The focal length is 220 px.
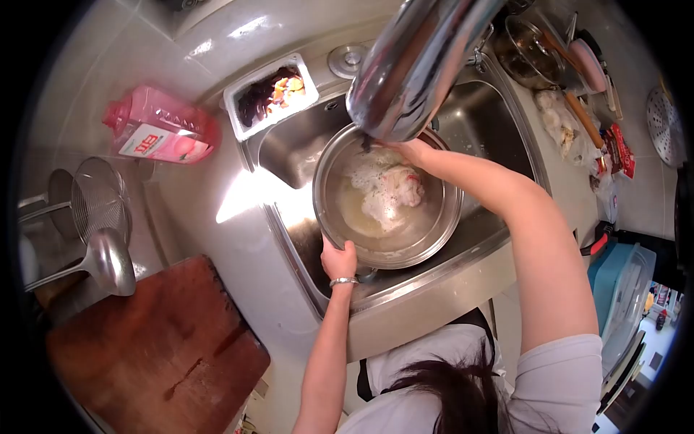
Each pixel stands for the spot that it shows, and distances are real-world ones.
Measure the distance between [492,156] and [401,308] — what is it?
1.601ft

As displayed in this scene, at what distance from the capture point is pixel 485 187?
240 millimetres

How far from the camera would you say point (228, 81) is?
11.34 inches

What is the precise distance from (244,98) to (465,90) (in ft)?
1.626

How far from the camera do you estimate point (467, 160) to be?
0.281m

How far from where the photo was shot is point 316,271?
0.455 meters

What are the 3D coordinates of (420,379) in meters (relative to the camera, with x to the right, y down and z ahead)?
(0.060, 0.151, 0.161)

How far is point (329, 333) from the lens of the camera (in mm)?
336

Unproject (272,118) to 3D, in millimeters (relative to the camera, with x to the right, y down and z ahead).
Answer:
(-134, -160, 313)

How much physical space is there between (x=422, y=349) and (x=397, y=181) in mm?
404

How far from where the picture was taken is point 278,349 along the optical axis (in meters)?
0.389

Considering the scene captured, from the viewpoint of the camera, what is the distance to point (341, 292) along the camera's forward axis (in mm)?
379

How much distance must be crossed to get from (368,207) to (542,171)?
0.458 metres

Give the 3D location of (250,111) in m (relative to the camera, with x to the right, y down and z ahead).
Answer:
(-0.181, -0.183, 0.316)

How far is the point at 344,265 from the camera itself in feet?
1.283

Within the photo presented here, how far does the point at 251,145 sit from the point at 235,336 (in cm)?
36.8

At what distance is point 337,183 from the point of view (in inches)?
21.82
